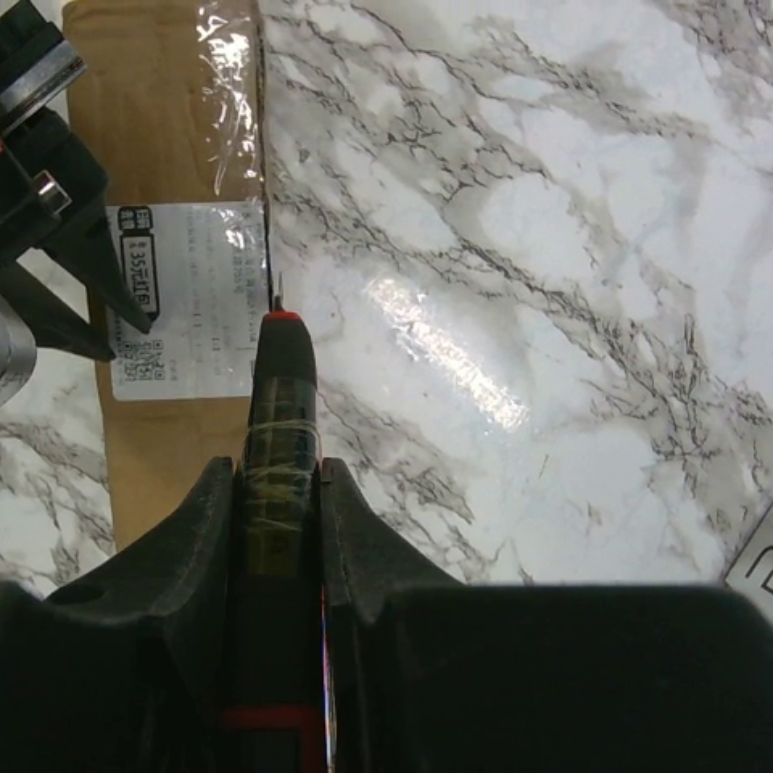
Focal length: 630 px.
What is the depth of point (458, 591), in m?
0.034
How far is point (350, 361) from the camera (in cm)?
32.6
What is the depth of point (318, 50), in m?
0.300
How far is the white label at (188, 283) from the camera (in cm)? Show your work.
Actual size ≈ 7.5 cm
Edges: (186, 204), (191, 399)
Size in pixels = sqrt((191 - 186)^2 + (399 - 204)^2) = 195 px
Depth = focal length * actual size / size in pixels = 630 * 7.5 / 195 = 24.2 cm
